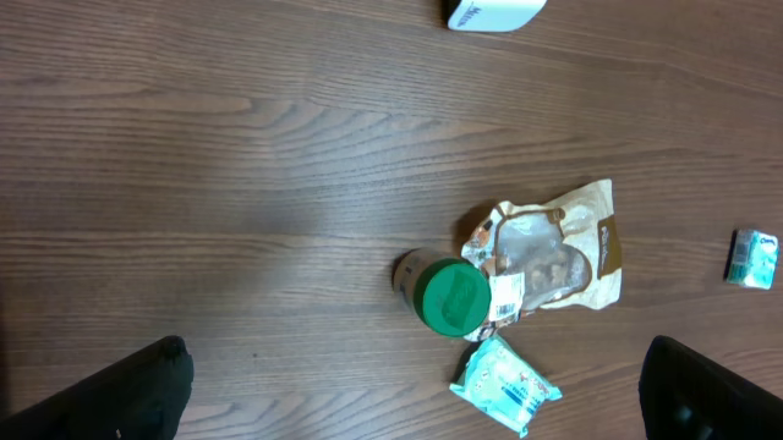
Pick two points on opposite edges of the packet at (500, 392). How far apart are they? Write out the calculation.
Real size ≈ 7.0 cm
Opposite edges: (484, 411), (527, 364)
Size in pixels = √((527 − 484)² + (411 − 364)²) = 64 px
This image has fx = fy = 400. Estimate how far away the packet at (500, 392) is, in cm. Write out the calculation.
Distance = focal length × real size ÷ size in pixels = 400 × 7.0 ÷ 64 = 43.8 cm
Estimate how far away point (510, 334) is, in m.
0.458
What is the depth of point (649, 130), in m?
0.496
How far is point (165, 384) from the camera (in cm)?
9.0
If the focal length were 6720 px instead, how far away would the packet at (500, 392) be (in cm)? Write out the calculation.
Distance = focal length × real size ÷ size in pixels = 6720 × 7.0 ÷ 64 = 735.0 cm
